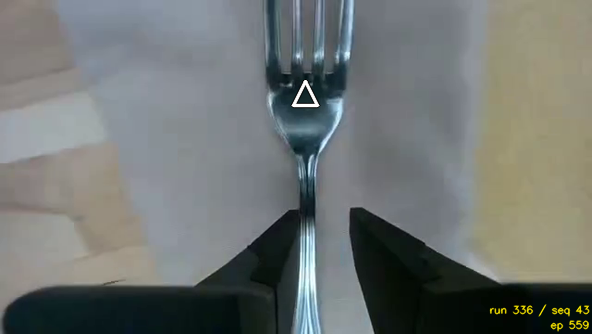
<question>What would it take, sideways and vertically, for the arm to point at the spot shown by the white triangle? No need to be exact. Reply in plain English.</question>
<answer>Shift it 0.01 metres left and 0.04 metres up.</answer>
